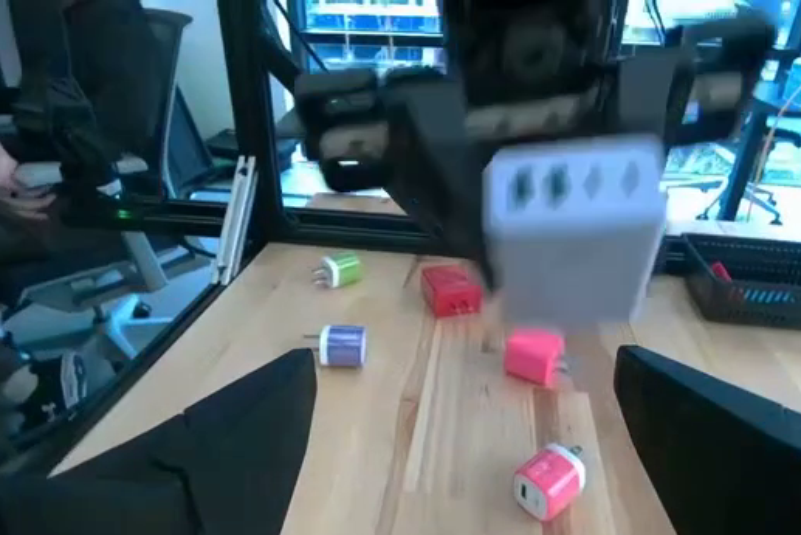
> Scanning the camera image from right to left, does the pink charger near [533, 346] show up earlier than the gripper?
yes
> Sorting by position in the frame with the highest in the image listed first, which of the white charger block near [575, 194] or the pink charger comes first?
the white charger block
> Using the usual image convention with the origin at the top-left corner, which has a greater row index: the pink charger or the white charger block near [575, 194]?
the pink charger
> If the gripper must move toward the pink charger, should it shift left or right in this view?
right
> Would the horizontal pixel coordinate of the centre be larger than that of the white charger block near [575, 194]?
no
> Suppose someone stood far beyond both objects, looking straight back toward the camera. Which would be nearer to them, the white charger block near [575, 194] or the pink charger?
the pink charger
